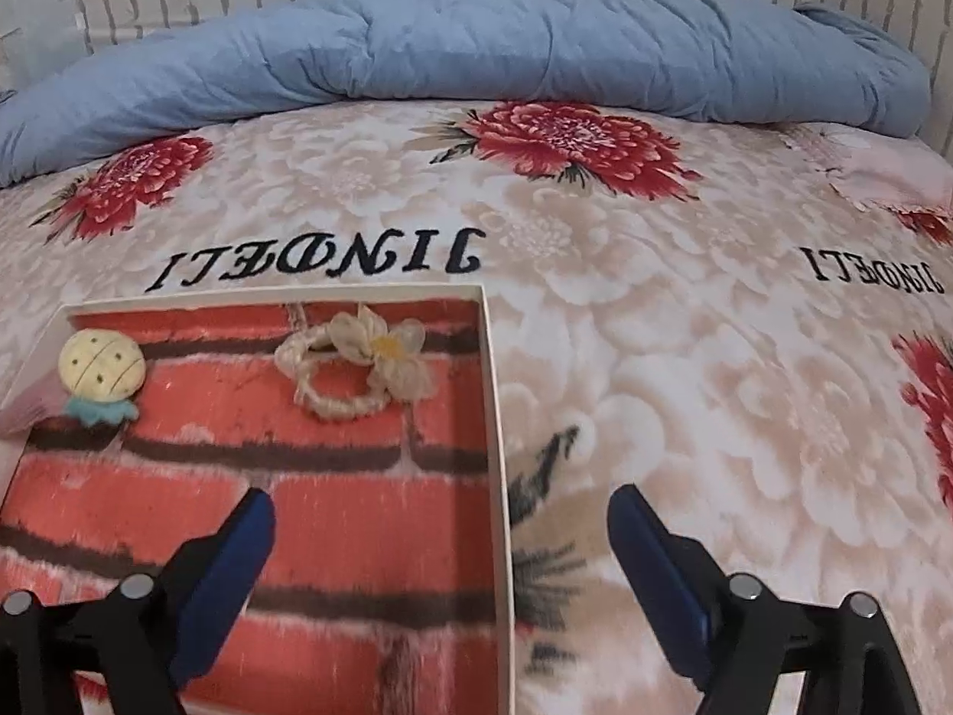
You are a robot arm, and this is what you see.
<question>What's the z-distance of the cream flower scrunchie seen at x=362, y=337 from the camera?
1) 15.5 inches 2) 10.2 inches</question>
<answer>2</answer>
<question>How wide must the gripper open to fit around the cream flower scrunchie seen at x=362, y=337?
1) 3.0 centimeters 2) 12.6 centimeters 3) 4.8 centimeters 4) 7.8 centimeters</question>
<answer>4</answer>
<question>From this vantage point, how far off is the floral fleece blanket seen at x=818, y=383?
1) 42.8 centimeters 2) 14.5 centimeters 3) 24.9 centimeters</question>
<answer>3</answer>
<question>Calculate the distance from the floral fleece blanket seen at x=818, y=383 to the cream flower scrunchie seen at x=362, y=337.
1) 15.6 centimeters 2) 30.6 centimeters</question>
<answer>2</answer>
